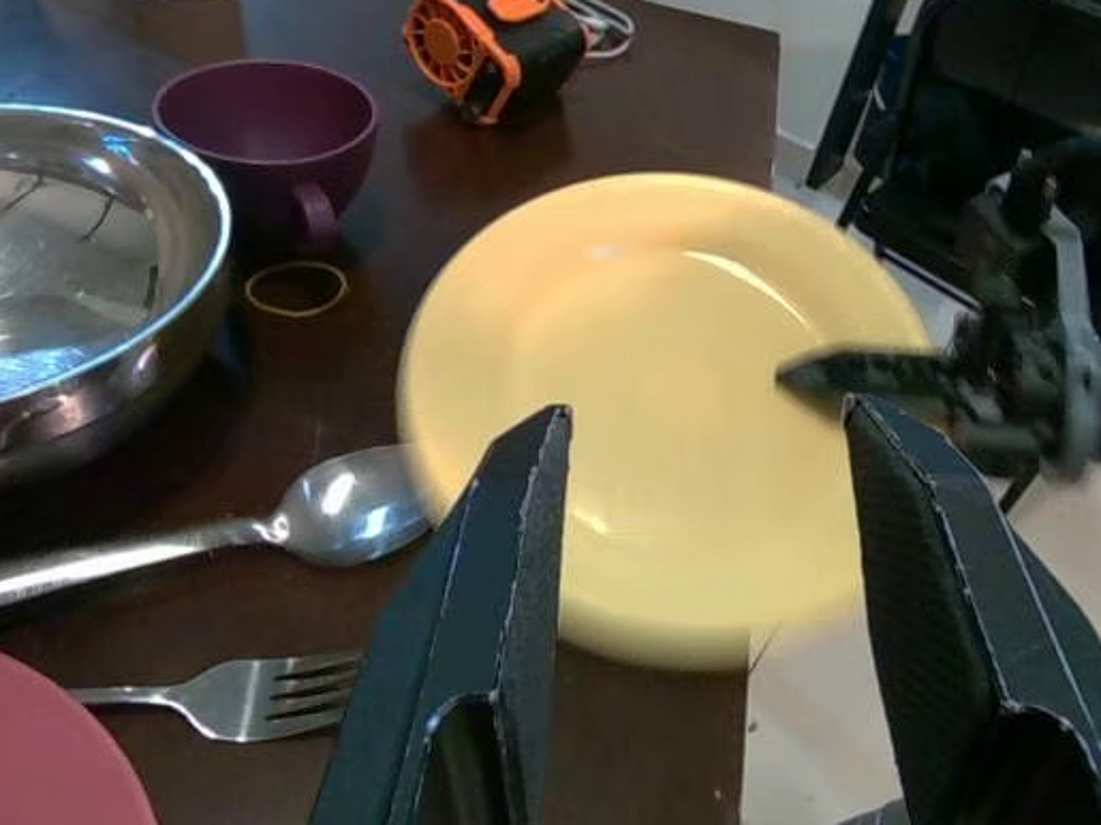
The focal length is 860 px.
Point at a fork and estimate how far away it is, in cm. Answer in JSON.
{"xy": [249, 697], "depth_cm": 25.9}
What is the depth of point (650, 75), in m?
0.682
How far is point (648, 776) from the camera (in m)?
0.262
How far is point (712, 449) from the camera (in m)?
0.311
